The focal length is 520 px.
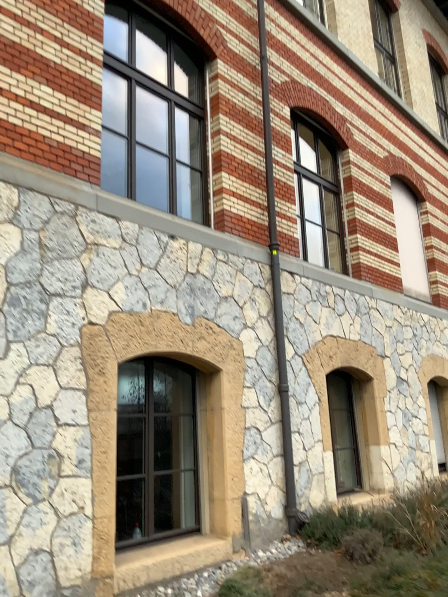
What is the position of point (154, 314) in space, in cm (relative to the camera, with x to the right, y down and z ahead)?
(-66, 16, 493)

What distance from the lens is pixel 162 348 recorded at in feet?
15.9

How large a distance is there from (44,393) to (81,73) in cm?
307

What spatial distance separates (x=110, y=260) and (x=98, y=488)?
6.37 feet

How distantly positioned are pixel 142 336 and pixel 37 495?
62.5 inches

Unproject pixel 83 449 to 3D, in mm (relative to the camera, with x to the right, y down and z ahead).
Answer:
(-1109, 1194, 4097)

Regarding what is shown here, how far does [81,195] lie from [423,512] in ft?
13.3

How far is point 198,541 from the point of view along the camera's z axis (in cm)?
493

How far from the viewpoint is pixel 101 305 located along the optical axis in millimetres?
4509

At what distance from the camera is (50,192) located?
14.2 ft

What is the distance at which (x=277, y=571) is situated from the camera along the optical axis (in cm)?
434

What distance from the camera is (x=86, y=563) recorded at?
12.8 ft

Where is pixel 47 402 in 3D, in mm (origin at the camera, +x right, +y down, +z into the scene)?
(-1345, 794, 3936)

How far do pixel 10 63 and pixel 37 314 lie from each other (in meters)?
2.17

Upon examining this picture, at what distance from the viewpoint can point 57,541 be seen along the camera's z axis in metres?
3.79

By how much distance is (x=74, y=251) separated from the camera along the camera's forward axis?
4396mm

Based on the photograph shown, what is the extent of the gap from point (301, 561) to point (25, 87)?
4791 mm

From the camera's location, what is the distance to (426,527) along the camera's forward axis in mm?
4371
